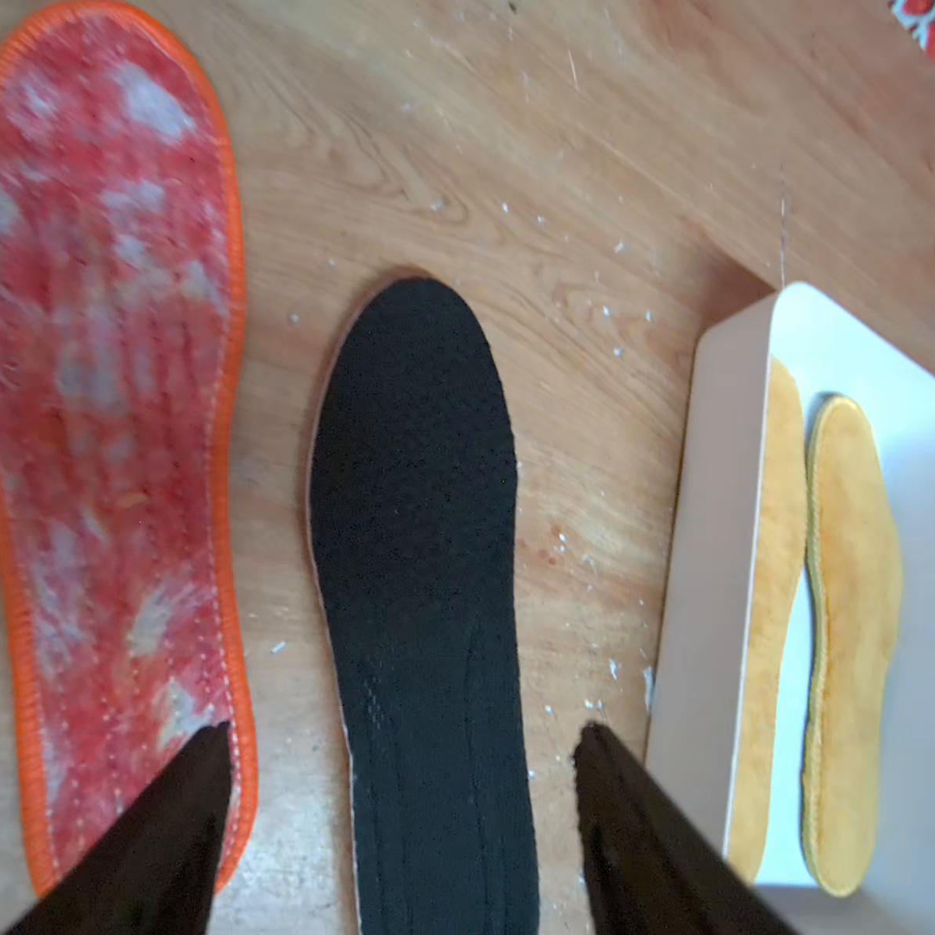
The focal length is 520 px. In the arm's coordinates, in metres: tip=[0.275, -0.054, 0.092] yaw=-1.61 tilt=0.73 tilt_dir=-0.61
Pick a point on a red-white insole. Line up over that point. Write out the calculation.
Red-white insole: at (93, 420)
Where the gripper would land: (288, 652)
Gap right in the picture ≈ -0.058 m
Gap up in the picture ≈ 0.065 m
Picture right, in the arm's axes = (cos(yaw), sin(yaw)) = (cos(-1.61), sin(-1.61)) = (-0.039, -0.999)
Picture up, in the arm's axes = (-sin(yaw), cos(yaw)) = (0.999, -0.039)
Move = gap right × picture right + gap up × picture up = -0.058 × (-0.039, -0.999) + 0.065 × (0.999, -0.039) = (0.067, 0.055) m
Target = tip + move = (0.275, -0.054) + (0.067, 0.055) = (0.342, 0.001) m
Length of the move = √(0.067² + 0.055²) = 0.087 m
Lined up before the move (within 0.02 m)? 0.087 ≥ 0.02, so no
